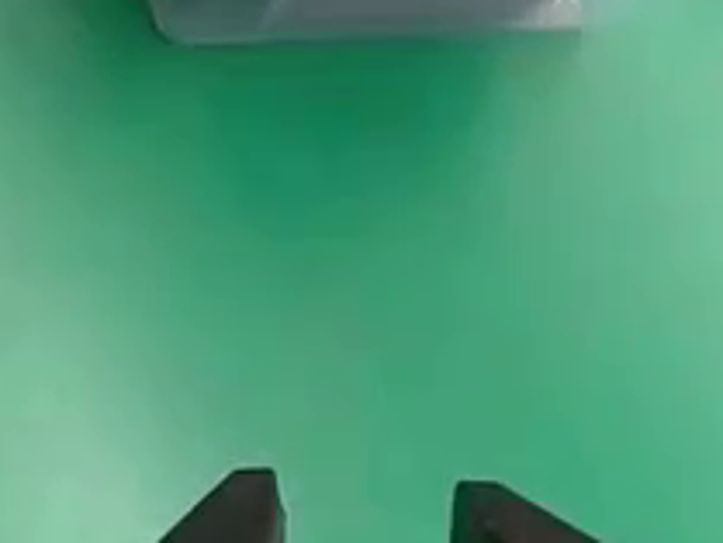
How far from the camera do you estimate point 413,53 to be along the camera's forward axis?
0.474 metres

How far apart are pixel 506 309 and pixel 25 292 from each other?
17.8cm

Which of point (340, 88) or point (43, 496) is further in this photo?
point (340, 88)

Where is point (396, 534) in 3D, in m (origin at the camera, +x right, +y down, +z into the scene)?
(0.010, 0.084, 0.354)

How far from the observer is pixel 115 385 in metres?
0.339

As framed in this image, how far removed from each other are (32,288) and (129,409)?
0.050 metres

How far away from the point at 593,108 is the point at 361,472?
222 mm

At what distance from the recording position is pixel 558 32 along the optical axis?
521mm

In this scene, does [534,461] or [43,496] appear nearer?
[43,496]

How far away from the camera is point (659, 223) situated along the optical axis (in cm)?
48.2

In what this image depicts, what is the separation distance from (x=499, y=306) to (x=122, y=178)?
14.6 cm

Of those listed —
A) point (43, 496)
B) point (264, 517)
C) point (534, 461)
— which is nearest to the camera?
point (264, 517)

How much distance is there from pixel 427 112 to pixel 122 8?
0.419 feet

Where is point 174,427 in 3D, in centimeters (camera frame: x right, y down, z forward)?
(-5.9, 4.8, 34.1)

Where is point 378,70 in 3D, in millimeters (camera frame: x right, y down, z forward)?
(5, -81, 459)

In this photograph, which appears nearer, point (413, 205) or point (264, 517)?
point (264, 517)

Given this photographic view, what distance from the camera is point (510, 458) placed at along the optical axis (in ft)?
1.271

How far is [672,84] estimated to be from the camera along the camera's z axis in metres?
0.536

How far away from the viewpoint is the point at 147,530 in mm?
320

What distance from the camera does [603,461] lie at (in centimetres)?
40.4

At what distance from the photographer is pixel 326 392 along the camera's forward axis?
370 millimetres

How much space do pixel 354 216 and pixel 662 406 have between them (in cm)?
13.6

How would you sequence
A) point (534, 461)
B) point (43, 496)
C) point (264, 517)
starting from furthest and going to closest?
1. point (534, 461)
2. point (43, 496)
3. point (264, 517)
